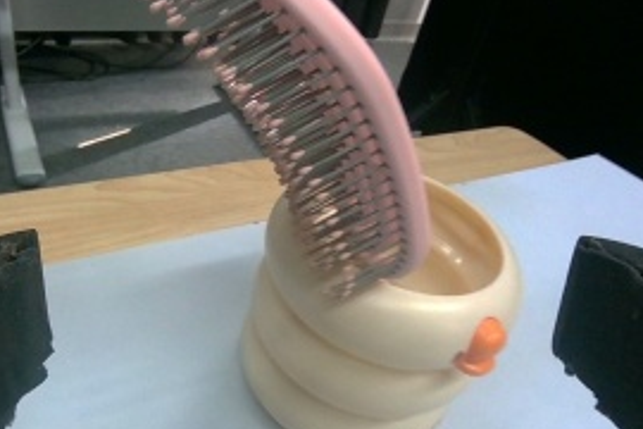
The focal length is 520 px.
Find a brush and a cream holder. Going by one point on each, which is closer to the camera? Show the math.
Brush: at (306, 84), depth ~ 10.9 cm
Cream holder: at (358, 363), depth ~ 19.0 cm
Depths: 10.9 < 19.0
Answer: brush
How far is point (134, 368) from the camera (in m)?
0.25
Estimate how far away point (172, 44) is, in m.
2.01
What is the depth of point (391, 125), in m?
0.11
